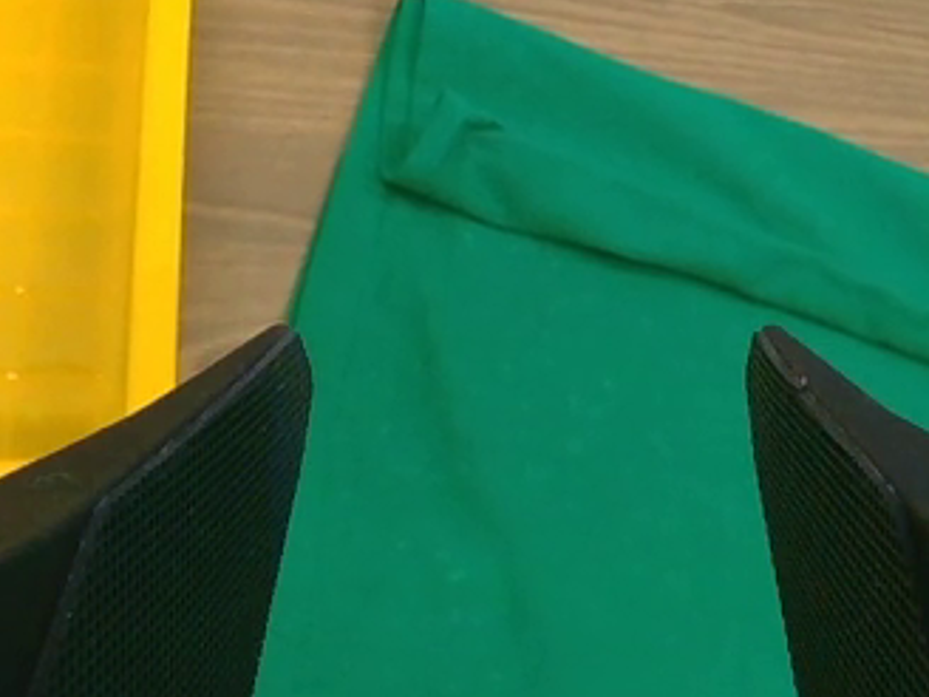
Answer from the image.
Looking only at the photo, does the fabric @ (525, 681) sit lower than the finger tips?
Yes.
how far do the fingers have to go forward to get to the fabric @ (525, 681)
23 millimeters in the pointing direction.
